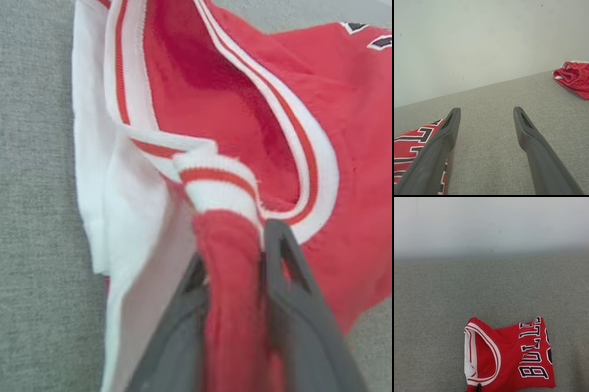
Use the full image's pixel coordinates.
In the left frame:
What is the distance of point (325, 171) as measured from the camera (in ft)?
0.463

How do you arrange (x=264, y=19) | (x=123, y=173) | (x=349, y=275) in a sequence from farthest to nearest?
(x=264, y=19), (x=123, y=173), (x=349, y=275)

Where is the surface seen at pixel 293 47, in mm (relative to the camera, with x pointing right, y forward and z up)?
(50, 210, 76)

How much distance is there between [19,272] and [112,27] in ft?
0.322

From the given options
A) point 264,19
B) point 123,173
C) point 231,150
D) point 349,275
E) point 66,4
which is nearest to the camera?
point 349,275

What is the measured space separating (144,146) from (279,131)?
0.058 meters

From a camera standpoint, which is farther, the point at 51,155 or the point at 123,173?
the point at 51,155

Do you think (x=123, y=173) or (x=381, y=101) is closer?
(x=123, y=173)

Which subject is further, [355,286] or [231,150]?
[231,150]

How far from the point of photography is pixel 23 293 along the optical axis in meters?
0.135

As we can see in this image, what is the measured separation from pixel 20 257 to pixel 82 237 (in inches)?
0.83

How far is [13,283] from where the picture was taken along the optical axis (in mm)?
136

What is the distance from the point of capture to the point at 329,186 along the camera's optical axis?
0.448ft

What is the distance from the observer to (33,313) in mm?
133

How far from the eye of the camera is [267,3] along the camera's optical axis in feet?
1.052

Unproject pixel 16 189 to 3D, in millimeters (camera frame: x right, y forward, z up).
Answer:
(-63, 153, 2)

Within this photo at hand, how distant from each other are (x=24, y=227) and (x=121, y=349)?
55 mm

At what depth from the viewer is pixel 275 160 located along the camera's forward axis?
16.0 centimetres

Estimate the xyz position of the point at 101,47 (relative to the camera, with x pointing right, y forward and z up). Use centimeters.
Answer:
(-3.7, 17.4, 6.0)

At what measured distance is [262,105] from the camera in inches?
6.85

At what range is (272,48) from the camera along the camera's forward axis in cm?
19.3

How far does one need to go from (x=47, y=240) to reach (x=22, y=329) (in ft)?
0.102

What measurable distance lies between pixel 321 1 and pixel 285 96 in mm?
275
